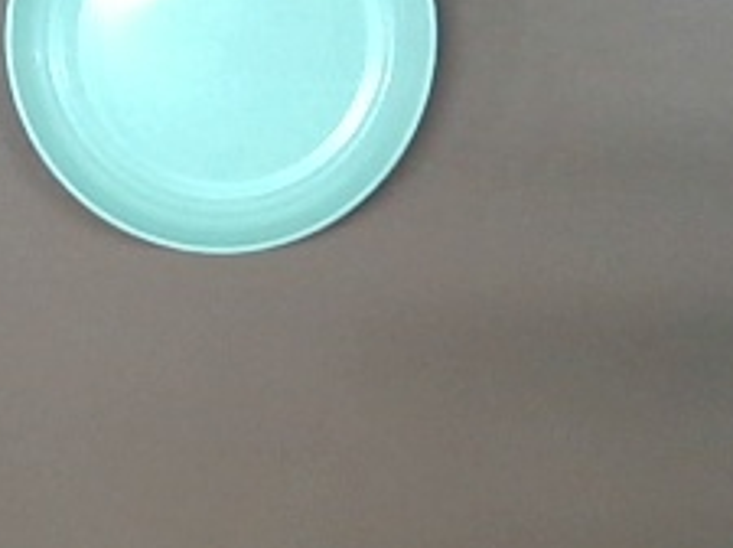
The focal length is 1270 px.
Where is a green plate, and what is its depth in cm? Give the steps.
Location: (223, 40)
Opposite edges: (4, 37), (438, 37)
Apparent span = 438 - 4 = 434 px
Actual span: about 20.0 cm
Distance from the camera = focal length * actual span / apparent span = 1270 * 20.0 / 434 = 58.5 cm
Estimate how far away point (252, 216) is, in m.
0.601
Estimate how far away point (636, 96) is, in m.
0.603
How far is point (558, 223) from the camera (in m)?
0.613
